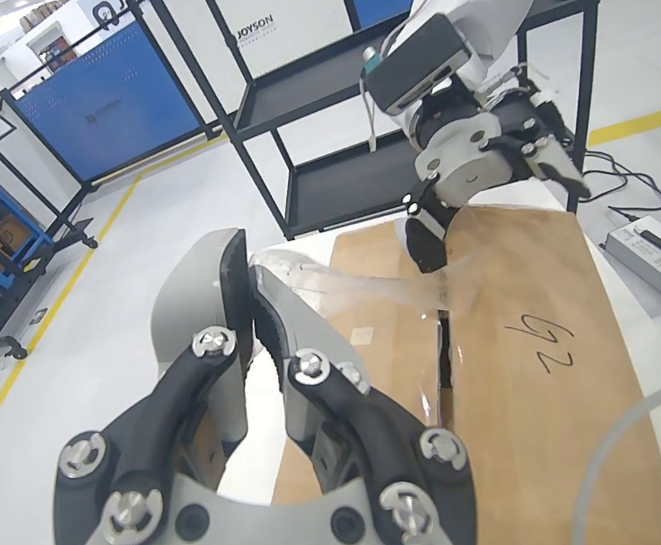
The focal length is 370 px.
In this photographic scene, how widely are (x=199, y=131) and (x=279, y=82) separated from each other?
2.413 m

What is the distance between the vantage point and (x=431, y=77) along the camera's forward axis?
0.255 meters

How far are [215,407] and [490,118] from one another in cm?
31.8

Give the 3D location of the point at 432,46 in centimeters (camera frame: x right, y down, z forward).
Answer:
(6.7, -14.9, 24.6)

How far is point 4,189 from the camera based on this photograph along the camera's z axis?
256.6 centimetres

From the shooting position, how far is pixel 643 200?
129.1 centimetres

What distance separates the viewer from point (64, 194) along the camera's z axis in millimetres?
3187

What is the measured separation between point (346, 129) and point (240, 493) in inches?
88.24

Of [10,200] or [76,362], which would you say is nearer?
[76,362]

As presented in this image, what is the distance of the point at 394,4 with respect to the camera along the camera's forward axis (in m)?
2.527

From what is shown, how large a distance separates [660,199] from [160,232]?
243.2 cm

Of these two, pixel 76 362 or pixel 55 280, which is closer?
pixel 76 362

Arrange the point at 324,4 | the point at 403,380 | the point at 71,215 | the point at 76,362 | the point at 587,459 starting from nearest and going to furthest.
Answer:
the point at 587,459 → the point at 403,380 → the point at 76,362 → the point at 324,4 → the point at 71,215

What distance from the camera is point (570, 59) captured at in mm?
1996

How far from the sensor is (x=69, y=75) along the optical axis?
264.8 centimetres

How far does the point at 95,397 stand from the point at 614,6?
350.3cm

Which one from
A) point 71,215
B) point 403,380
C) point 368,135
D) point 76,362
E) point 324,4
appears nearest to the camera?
point 403,380

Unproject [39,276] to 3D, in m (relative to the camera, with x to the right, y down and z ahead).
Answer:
(-2.298, 0.037, 2.532)

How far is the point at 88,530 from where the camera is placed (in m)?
0.054

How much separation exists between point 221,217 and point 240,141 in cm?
132.8

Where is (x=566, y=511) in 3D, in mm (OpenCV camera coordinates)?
(130, 131, 212)

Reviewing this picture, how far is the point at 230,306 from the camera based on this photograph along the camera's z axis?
0.106 meters
